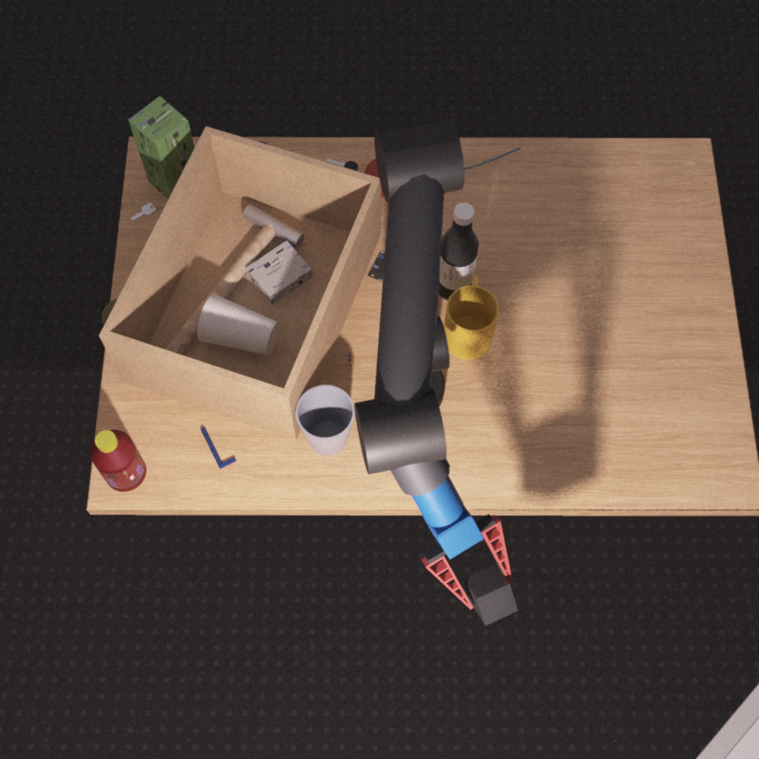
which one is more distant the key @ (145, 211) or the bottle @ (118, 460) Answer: key
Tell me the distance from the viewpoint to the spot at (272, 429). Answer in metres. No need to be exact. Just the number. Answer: 1.7
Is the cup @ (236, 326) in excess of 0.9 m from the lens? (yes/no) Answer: Yes
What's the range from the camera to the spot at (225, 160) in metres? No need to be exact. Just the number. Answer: 1.8
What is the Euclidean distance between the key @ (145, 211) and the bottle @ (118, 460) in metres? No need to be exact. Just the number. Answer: 0.5
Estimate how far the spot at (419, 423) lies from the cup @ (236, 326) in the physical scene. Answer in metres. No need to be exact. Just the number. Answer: 0.6
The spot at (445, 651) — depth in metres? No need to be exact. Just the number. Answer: 2.3
